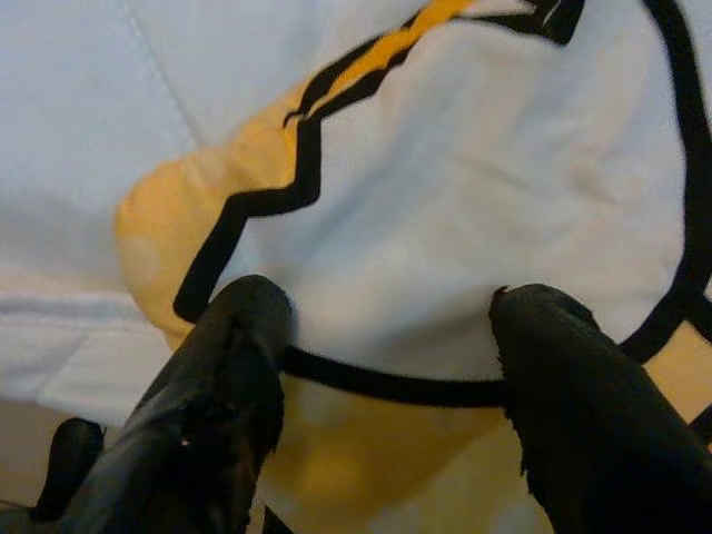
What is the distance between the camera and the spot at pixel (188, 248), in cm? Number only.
10.2

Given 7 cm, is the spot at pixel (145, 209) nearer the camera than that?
Nope

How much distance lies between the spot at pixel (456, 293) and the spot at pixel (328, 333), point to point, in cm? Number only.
3.0

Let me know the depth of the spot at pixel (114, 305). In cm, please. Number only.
11.6

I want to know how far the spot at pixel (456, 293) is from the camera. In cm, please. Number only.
10.1

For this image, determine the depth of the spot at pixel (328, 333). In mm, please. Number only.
100

